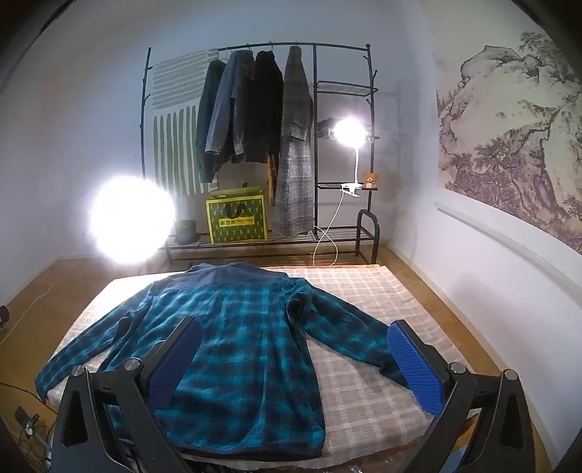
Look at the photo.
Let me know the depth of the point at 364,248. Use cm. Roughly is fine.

170 centimetres

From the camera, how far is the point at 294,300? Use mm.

562 millimetres

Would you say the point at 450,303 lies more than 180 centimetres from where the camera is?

no

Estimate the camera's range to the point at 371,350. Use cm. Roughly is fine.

43 centimetres

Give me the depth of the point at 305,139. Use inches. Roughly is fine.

40 inches

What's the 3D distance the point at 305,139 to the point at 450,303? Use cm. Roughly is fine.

119 centimetres

